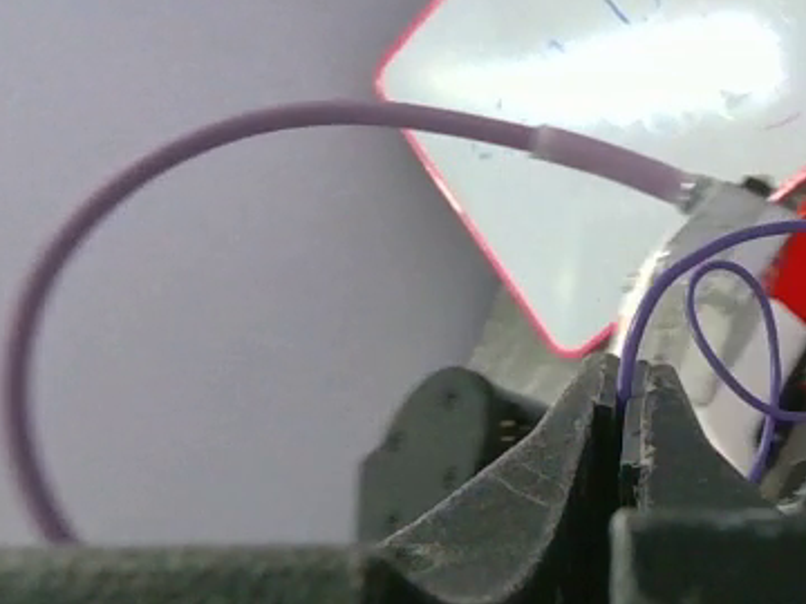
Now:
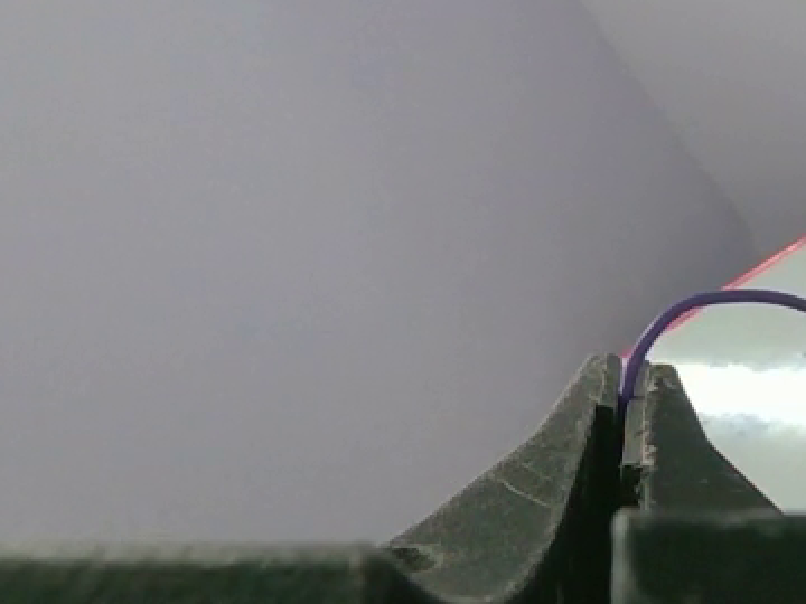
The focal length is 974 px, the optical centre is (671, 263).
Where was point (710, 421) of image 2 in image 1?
[510, 93]
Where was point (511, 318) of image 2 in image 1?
[253, 25]
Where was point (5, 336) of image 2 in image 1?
out of view
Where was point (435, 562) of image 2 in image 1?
on the gripper
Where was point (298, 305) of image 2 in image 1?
out of view
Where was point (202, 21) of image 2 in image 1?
out of view
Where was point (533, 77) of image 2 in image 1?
out of view
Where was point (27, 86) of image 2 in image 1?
out of view
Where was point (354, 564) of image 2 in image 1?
on the gripper
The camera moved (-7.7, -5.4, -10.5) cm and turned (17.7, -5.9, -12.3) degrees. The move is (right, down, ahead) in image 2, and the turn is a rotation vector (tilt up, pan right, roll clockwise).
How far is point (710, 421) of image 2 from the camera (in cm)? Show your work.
Match in image 1: (510, 93)
Lens distortion: small
Corrected for the turn = (510, 93) rotated by (-17.7, 5.9, 12.3) degrees = (620, 375)
Parallax in x = 620 - 710 = -90 px
Pixels from centre = 620 - 671 = -51 px
Depth = (focal length * move right - pixels from centre * move ahead) / parallax = (974 * (-7.7) - (-51) * (-10.5)) / (-90) = (-7499.8 - 535.5) / (-90) = -8035.3 / (-90) = 89.3 cm
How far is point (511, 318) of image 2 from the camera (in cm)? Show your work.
Match in image 1: (253, 25)
Lens distortion: small
Corrected for the turn = (253, 25) rotated by (-17.7, 5.9, 12.3) degrees = (404, 265)
Parallax in x = 404 - 511 = -107 px
Pixels from centre = 404 - 671 = -267 px
Depth = (focal length * move right - pixels from centre * move ahead) / parallax = (974 * (-7.7) - (-267) * (-10.5)) / (-107) = (-7499.8 - 2803.5) / (-107) = -10303.3 / (-107) = 96.3 cm
